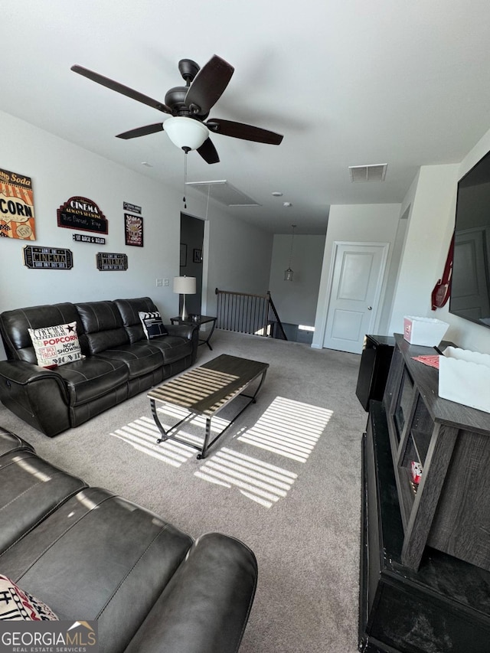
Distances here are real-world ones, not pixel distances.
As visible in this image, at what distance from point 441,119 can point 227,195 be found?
340cm

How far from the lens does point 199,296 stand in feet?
21.5

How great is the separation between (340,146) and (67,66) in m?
2.30

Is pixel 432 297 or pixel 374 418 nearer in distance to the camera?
pixel 374 418

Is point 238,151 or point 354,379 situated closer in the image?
point 238,151

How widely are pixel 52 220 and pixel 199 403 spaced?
2702 millimetres

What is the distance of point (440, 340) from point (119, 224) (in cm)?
397

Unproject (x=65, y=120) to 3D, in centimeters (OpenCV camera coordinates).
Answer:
(-174, -199, 257)

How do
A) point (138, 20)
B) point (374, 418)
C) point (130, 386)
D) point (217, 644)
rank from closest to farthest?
1. point (217, 644)
2. point (138, 20)
3. point (374, 418)
4. point (130, 386)

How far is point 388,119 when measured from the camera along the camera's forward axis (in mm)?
2117

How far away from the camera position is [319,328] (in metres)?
5.33

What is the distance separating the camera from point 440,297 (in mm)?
2721

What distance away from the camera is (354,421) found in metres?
2.75

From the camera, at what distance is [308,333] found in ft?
30.9

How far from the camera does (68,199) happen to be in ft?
10.2

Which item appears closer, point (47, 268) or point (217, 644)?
point (217, 644)

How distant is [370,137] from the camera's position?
241 centimetres

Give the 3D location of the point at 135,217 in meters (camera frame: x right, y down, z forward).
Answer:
(-1.64, -1.64, 3.98)

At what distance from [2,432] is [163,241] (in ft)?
12.0

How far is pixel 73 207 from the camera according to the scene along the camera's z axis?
3168mm

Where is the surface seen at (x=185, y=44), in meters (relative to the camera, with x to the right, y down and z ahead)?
(-0.35, -1.68, 1.58)

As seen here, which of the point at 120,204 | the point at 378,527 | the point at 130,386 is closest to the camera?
the point at 378,527

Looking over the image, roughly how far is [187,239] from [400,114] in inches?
194
